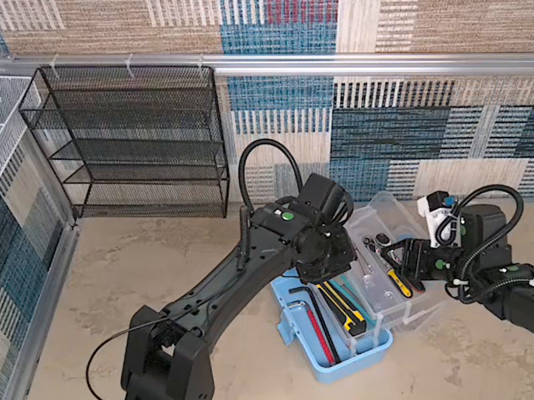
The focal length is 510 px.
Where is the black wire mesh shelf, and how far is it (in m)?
(125, 141), 1.126 m
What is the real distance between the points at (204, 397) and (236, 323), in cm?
44.0
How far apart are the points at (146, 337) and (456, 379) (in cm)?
62.7
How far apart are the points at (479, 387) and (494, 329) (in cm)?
13.5
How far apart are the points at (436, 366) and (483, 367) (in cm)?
8.9
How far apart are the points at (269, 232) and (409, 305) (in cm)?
33.4
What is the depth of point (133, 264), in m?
1.148
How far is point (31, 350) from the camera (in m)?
1.039
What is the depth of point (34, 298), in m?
1.120
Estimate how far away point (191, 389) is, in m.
0.551
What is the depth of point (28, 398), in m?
0.948
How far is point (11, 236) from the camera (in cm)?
103.4
